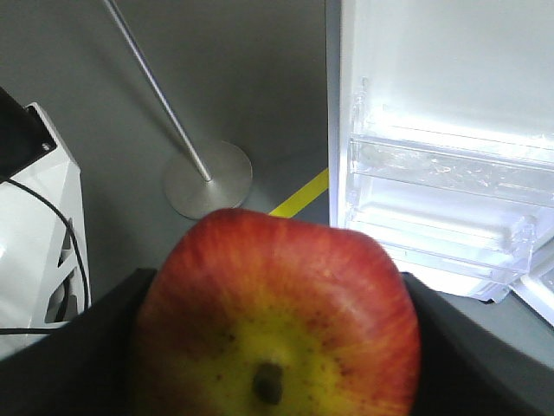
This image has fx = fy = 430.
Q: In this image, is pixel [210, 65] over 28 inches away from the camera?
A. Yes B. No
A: A.
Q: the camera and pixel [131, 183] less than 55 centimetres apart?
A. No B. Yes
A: A.
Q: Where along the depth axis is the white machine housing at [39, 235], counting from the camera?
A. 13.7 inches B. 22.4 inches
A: B.
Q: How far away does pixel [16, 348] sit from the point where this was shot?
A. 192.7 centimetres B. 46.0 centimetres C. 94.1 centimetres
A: B.
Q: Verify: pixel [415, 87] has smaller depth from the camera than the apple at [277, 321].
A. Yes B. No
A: B.
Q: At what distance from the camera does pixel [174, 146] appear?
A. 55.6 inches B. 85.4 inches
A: A.
